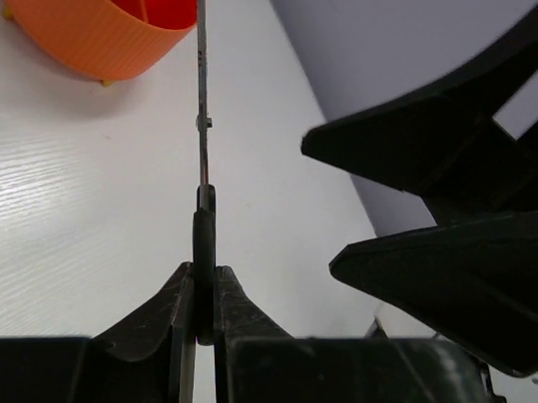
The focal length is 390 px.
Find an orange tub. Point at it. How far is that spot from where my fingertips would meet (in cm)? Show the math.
Where the fingertips would meet: at (205, 271), depth ~ 14.9 cm
Orange tub: at (109, 31), depth ~ 27.7 cm
Forward = object depth - fingertip depth = 27.7 - 14.9 = 12.8 cm
Right of the fingertips ~ -7.4 cm
Down from the fingertips ~ -15.8 cm
Distance = sqrt(forward**2 + right**2 + down**2) = sqrt(12.8**2 + (-7.4)**2 + (-15.8)**2) = 21.6 cm
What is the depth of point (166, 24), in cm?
34.8
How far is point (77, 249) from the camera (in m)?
0.291
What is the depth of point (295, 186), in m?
0.537
